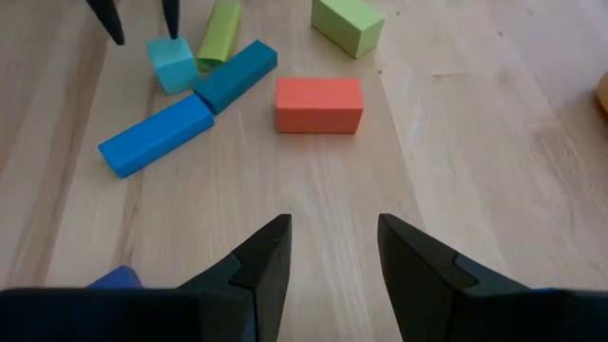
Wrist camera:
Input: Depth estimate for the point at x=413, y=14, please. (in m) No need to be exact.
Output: 0.31
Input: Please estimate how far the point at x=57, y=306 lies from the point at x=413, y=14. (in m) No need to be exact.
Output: 0.35
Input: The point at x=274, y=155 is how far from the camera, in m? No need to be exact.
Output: 0.23
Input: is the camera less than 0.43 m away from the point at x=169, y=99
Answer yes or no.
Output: Yes.
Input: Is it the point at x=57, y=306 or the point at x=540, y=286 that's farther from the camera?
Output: point at x=540, y=286
